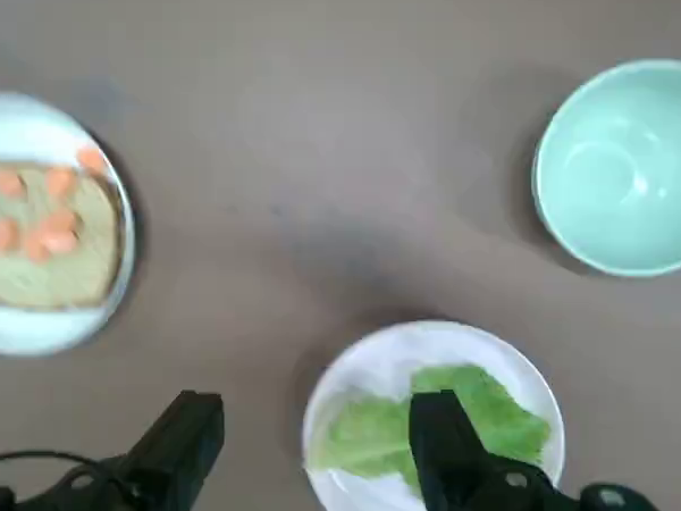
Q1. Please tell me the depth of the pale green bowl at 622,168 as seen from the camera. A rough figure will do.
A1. 29 centimeters

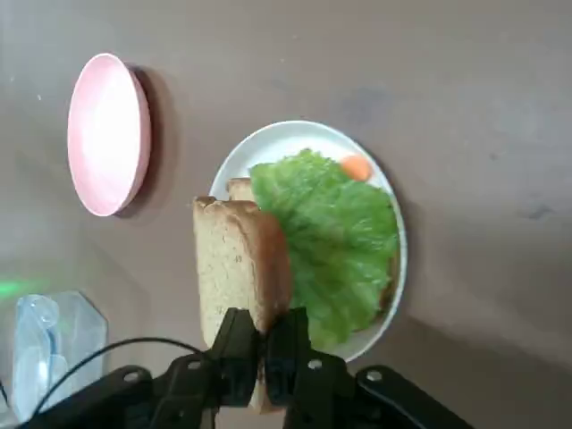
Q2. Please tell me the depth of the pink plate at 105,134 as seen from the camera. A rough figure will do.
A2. 46 centimeters

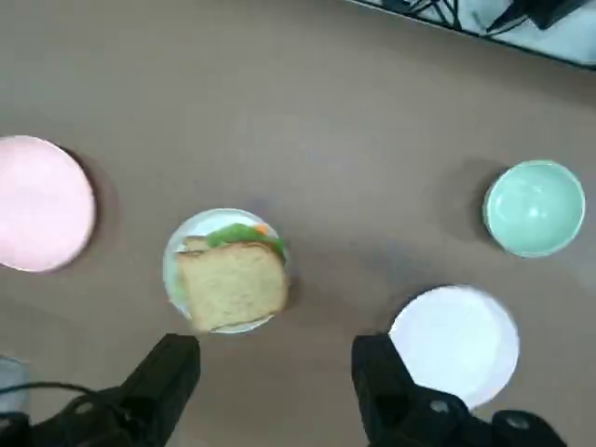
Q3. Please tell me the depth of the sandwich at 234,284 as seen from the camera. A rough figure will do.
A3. 48 centimeters

